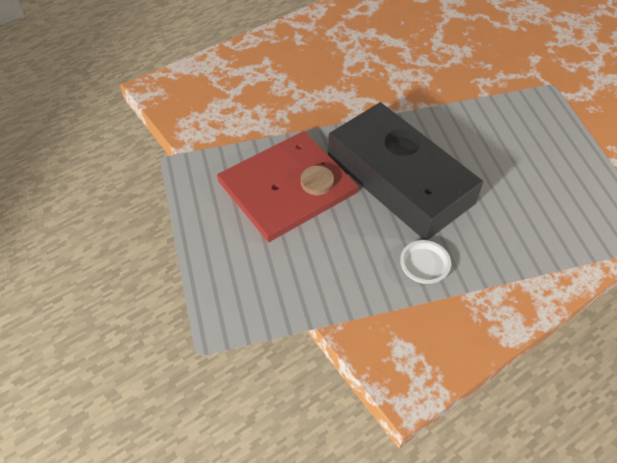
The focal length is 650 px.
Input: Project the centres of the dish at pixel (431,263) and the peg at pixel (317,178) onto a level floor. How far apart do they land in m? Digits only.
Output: 0.166
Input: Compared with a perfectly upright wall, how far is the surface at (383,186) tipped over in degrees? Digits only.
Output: 1
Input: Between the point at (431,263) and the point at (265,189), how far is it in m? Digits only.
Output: 0.218
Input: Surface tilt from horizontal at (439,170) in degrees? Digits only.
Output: 0
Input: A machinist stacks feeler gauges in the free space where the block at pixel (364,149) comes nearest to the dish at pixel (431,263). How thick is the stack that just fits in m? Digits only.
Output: 0.005
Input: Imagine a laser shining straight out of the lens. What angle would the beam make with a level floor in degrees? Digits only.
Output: 54
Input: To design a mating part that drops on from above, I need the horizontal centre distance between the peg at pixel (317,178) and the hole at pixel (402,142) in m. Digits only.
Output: 0.112
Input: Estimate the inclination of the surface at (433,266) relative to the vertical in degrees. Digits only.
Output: 90
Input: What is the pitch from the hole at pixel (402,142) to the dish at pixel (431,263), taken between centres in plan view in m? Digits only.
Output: 0.153
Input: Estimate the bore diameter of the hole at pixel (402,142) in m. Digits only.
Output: 0.044
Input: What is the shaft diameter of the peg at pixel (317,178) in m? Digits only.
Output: 0.040
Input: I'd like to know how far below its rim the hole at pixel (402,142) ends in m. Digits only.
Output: 0.013
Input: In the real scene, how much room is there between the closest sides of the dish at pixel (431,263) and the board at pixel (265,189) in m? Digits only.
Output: 0.100
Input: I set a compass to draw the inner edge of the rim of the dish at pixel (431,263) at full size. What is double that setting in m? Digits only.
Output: 0.050
